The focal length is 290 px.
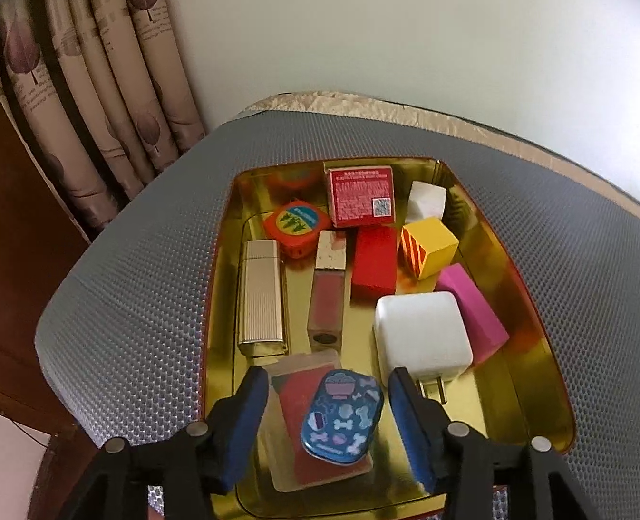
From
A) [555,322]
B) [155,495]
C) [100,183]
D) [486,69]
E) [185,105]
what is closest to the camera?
[155,495]

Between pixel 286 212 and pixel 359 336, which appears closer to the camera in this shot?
pixel 359 336

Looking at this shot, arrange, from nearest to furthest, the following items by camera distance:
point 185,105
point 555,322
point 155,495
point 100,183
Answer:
1. point 155,495
2. point 555,322
3. point 100,183
4. point 185,105

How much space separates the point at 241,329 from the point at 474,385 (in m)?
0.152

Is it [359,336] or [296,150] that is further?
[296,150]

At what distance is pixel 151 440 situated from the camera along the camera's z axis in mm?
146

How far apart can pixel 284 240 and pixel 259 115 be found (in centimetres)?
31.6

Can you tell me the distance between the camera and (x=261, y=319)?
0.571 feet

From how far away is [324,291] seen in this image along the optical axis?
7.29 inches

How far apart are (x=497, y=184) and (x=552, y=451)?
0.300 metres

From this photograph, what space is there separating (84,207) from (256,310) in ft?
1.957

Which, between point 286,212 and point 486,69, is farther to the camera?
point 486,69

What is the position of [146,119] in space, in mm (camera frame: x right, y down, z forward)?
(-406, -343, 543)

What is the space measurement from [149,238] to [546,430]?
0.366 metres

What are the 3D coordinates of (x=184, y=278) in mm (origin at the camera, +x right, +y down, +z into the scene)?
(-116, 13, 230)

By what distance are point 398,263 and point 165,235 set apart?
0.739 ft

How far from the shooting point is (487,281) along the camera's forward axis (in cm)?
17.6

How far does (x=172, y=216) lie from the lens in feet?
0.947

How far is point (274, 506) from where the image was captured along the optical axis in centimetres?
11.8

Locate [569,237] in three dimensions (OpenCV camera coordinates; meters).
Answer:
(0.261, -0.032, 0.225)

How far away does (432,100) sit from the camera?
42.8 cm

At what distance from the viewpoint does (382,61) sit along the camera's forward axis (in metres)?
0.414

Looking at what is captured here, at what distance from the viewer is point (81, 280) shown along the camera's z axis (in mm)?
247
